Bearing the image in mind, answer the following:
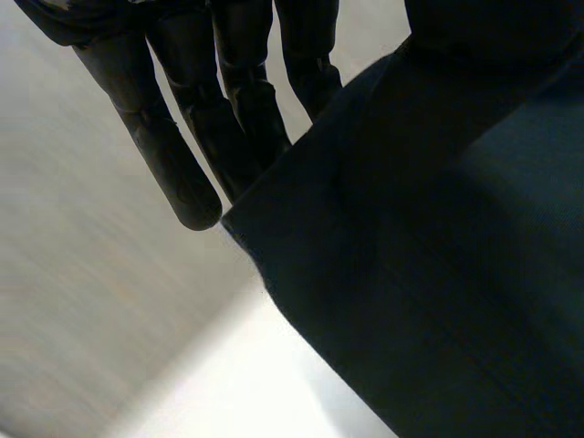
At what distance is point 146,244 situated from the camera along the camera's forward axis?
577mm

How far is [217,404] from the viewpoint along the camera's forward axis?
1.428ft

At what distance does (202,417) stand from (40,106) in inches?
18.91

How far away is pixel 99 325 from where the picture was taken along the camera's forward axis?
1.864 feet

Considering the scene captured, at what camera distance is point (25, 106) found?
50.0cm

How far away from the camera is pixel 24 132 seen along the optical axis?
503 millimetres

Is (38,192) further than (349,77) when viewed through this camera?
No

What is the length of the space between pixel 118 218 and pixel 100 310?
15.0 centimetres

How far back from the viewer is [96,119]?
53.2 cm

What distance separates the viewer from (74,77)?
0.516 m

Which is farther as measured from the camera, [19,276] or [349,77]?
[349,77]

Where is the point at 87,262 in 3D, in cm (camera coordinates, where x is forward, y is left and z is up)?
(55.1, 31.9, -6.2)

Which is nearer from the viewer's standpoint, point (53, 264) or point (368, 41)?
point (53, 264)

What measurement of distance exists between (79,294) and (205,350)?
0.704ft

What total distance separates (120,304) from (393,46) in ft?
2.219

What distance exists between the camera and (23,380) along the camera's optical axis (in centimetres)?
54.0

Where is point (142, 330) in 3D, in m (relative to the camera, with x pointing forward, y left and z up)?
(0.591, 0.249, -0.181)

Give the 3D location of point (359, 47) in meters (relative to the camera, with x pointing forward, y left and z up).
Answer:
(0.663, -0.125, 0.325)

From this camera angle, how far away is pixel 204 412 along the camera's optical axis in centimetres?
43.9

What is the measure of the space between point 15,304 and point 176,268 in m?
0.231

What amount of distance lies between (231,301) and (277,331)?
0.189m
